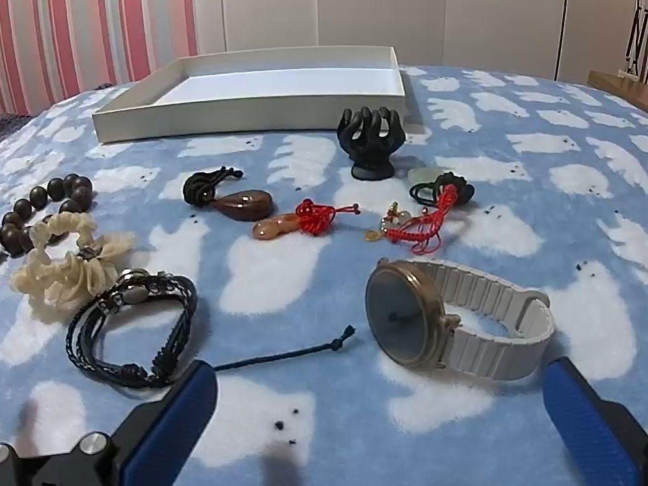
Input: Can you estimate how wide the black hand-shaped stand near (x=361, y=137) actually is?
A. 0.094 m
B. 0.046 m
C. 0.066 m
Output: B
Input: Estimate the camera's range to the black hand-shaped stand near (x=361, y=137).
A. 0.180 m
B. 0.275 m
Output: B
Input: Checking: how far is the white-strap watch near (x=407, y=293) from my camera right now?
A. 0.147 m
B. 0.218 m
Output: A
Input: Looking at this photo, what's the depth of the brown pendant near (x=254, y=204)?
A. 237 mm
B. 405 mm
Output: A
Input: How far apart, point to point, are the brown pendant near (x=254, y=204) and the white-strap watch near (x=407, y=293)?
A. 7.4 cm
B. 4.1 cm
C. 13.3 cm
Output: C
